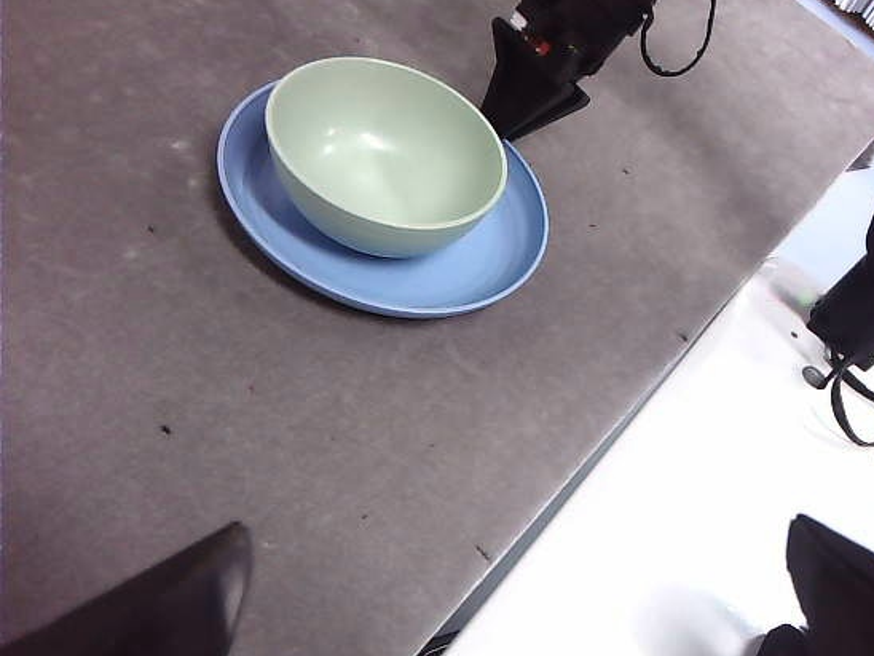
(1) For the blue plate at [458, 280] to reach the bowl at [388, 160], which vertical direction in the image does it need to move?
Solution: Up
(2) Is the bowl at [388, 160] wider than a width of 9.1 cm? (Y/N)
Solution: Y
